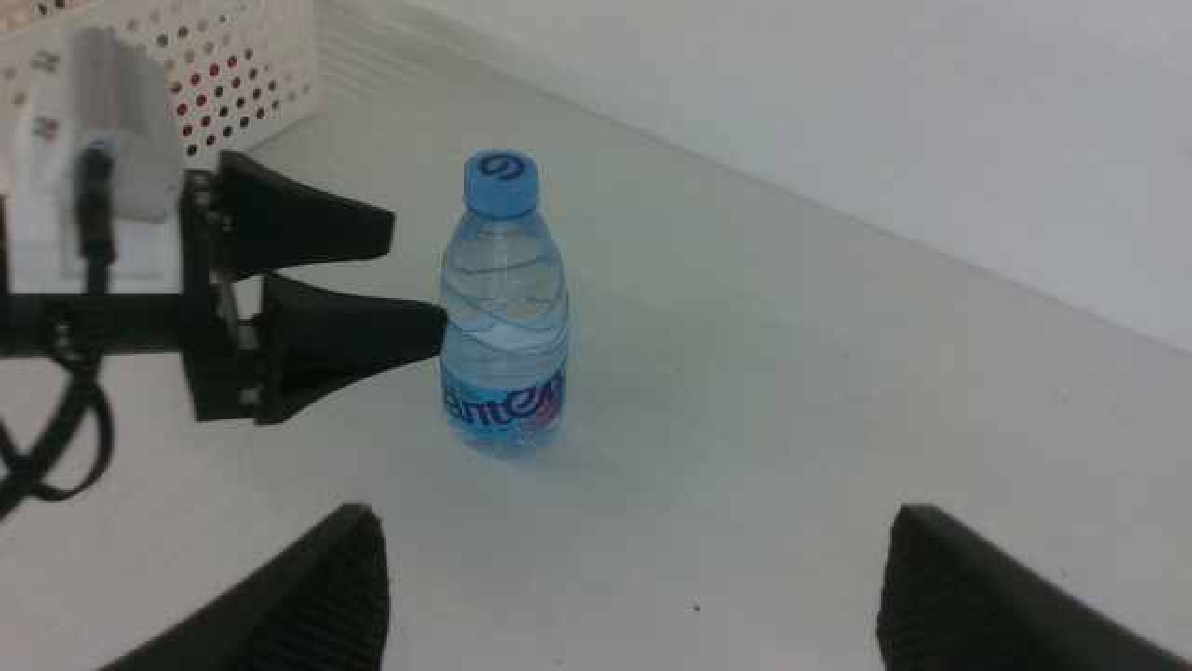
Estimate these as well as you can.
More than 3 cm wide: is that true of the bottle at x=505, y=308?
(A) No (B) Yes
B
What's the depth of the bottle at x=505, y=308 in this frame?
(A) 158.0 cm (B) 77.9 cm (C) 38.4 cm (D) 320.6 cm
C
